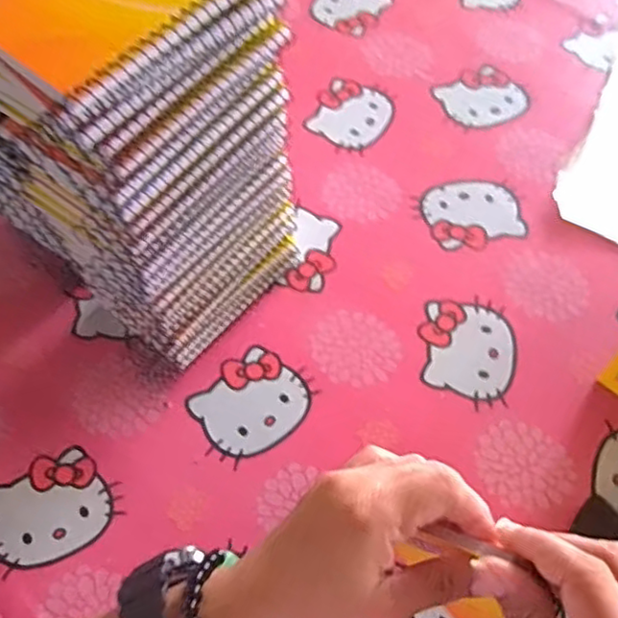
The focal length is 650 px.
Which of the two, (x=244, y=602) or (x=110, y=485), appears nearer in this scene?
(x=244, y=602)

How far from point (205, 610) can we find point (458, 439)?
0.796 ft

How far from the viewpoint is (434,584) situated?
0.830 ft

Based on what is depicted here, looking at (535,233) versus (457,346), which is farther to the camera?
(535,233)

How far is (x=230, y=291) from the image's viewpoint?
0.468 metres

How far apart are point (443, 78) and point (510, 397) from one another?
338mm

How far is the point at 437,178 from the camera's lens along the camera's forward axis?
57.7cm

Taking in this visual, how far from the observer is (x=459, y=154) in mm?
592

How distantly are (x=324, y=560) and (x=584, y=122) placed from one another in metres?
0.522

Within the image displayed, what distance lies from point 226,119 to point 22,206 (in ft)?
0.554

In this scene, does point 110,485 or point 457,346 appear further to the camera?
point 457,346

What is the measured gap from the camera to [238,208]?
421 millimetres

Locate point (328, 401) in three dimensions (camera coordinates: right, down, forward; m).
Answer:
(0.014, 0.068, 0.462)

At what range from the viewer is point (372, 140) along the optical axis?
0.605 meters

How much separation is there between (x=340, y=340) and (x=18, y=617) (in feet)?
0.941

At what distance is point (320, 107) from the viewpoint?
2.051ft

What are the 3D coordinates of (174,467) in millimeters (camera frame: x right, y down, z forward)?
(-93, 110, 436)

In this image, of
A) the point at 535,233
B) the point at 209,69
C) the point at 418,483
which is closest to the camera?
the point at 418,483

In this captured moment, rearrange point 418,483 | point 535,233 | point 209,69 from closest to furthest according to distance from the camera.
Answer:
point 418,483, point 209,69, point 535,233

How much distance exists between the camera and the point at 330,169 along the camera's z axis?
1.921ft

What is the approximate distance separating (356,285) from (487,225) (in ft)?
0.412

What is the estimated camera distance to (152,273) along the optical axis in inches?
14.97

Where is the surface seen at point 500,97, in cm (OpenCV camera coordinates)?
(17.8, -19.3, 63.1)
